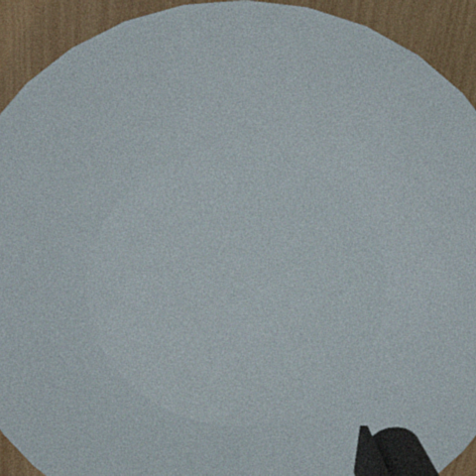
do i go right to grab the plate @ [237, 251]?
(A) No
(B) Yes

(B) Yes

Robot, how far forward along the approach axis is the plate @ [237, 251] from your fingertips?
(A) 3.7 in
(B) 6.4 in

(A) 3.7 in

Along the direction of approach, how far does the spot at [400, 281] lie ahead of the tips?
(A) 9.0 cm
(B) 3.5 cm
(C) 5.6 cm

(A) 9.0 cm

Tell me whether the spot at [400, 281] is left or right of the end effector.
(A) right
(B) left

(A) right

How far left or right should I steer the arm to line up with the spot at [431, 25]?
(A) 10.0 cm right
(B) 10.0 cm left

(A) 10.0 cm right

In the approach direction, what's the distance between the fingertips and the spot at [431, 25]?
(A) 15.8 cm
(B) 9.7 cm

(B) 9.7 cm

